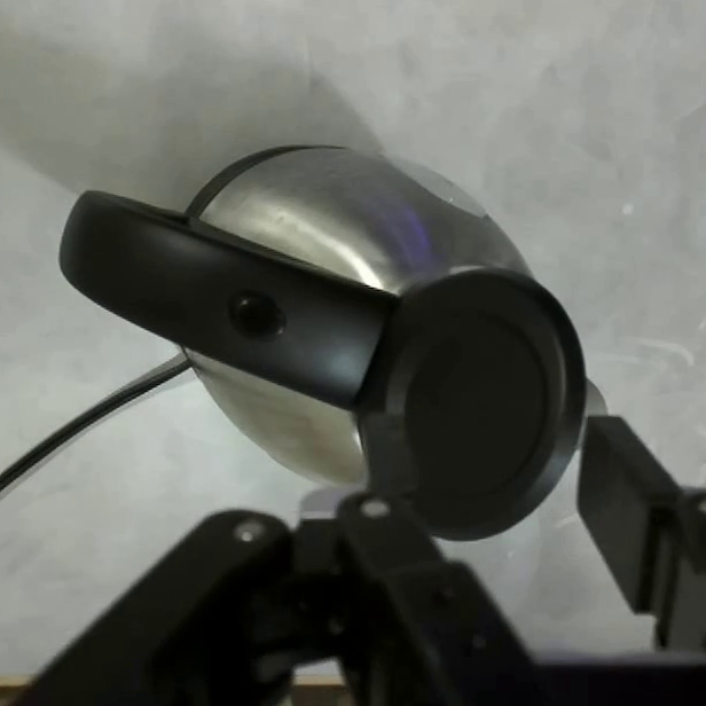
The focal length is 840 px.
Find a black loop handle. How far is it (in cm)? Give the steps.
Pixel: (214, 292)
Edges: (63, 235), (373, 354)
Apparent span = √((373 − 63)² + (354 − 235)²) = 332 px
Actual span ≈ 11.4 cm
Distance = focal length × actual span / apparent span = 840 × 11.4 / 332 = 28.8 cm
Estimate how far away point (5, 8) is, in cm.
42.0
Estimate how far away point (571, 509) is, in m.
0.616
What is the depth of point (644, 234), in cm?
57.0
